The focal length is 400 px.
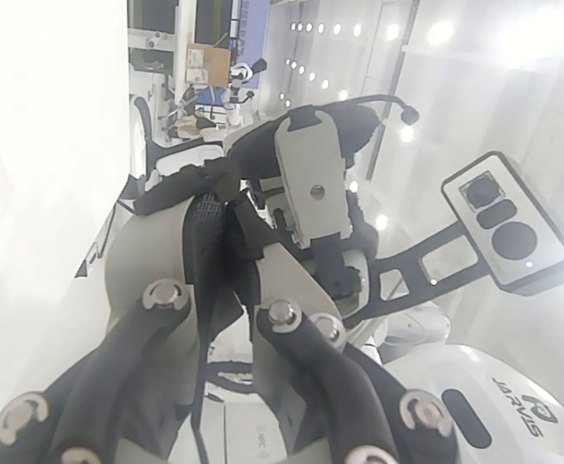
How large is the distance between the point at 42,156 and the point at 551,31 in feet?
17.126

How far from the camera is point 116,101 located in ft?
2.153

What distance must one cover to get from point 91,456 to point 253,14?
6632mm

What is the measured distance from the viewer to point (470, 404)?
0.482 m

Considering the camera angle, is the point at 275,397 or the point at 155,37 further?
the point at 155,37

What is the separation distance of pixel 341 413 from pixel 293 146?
89 mm

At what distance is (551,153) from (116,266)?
5047 mm

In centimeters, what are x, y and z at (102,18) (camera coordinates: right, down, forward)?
(-26.9, -31.8, 54.3)

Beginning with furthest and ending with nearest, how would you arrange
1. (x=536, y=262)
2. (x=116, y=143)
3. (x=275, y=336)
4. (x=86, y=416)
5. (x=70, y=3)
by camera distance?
(x=116, y=143) → (x=70, y=3) → (x=536, y=262) → (x=275, y=336) → (x=86, y=416)

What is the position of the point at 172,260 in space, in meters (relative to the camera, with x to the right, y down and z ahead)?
(-0.033, 0.008, 0.113)

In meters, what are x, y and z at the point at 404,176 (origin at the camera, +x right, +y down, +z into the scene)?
(1.654, -0.815, 5.807)

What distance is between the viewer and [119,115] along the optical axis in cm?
68.6

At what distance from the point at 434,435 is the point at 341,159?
0.089 m

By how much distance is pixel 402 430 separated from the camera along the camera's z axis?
7.7 cm

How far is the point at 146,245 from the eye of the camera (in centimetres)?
11.6

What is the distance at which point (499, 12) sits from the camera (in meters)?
4.690

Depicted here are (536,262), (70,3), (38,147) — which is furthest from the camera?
(70,3)

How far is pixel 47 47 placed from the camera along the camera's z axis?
0.380 m

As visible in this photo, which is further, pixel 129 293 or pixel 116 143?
pixel 116 143

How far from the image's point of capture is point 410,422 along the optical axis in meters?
0.079

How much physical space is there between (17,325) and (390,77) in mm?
6559

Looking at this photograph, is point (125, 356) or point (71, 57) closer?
point (125, 356)

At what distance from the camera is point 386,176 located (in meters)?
6.047
